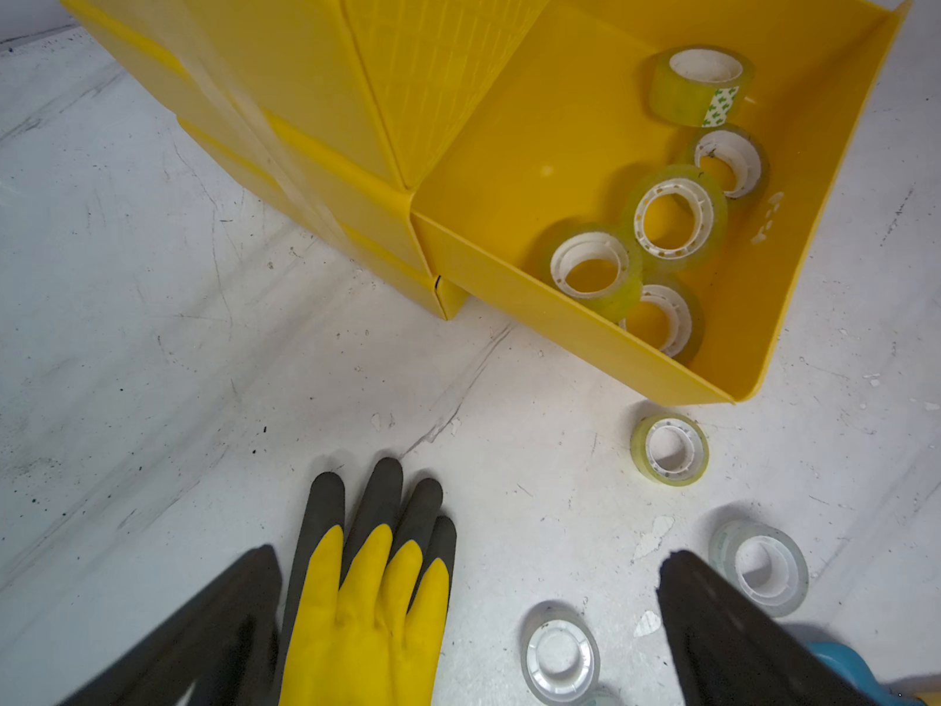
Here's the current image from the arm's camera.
To center on the glove at (367, 610), the arm must translate left.
Pointing the TCP at the glove at (367, 610) means moving it in the image down.
Only counting the approach direction, the glove at (367, 610) is forward of the fingertip plane by 7.8 centimeters.
